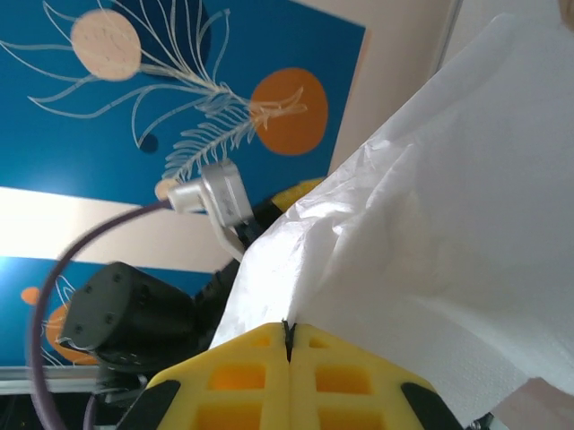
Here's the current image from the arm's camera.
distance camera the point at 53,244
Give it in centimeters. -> Around 62.2 centimeters.
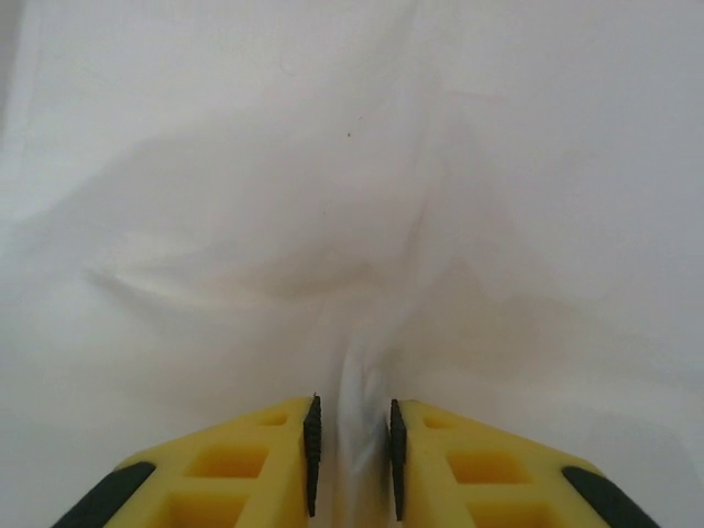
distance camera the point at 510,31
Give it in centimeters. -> Around 11.5 centimeters.
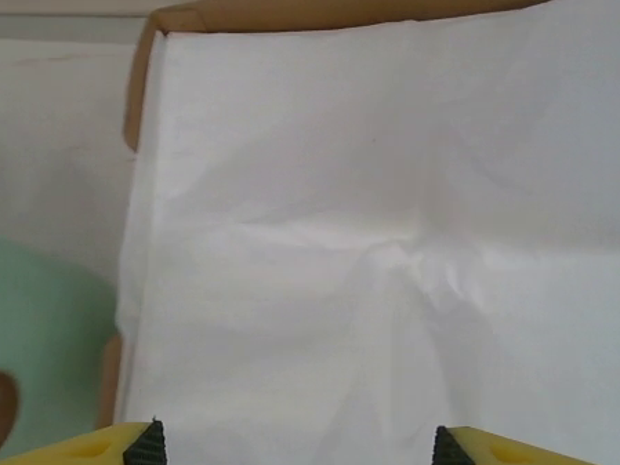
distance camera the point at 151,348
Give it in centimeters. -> Around 20.7 centimeters.
